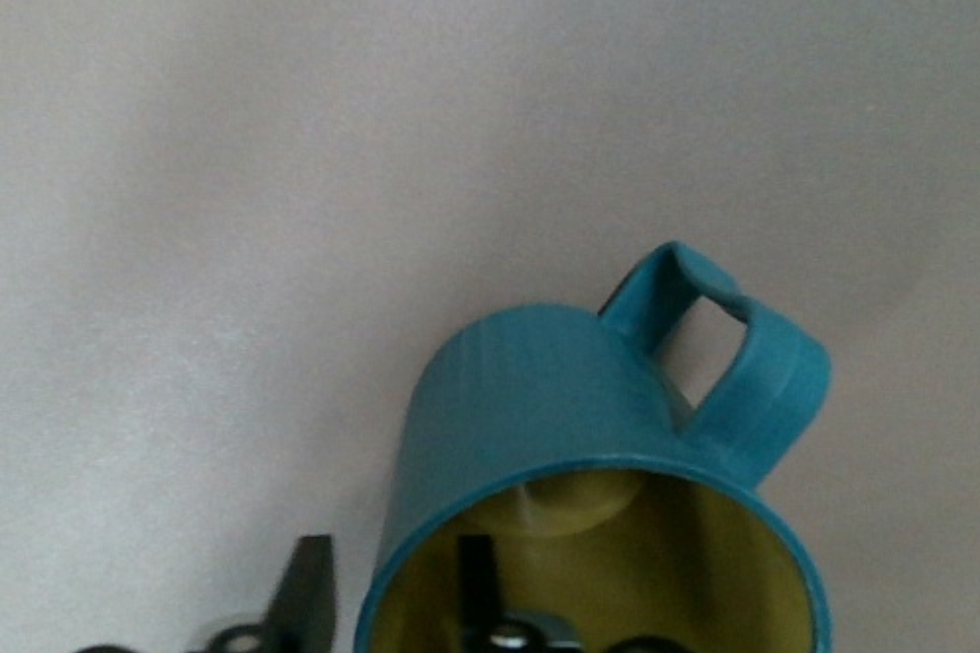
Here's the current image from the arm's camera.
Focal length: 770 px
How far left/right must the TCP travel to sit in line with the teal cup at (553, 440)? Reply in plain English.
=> Probably 28 mm right.
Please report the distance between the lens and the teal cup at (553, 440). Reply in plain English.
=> Depth: 128 mm.
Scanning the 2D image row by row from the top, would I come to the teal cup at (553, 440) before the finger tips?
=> Yes.
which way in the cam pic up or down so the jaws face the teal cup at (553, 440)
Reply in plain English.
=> Shift up.
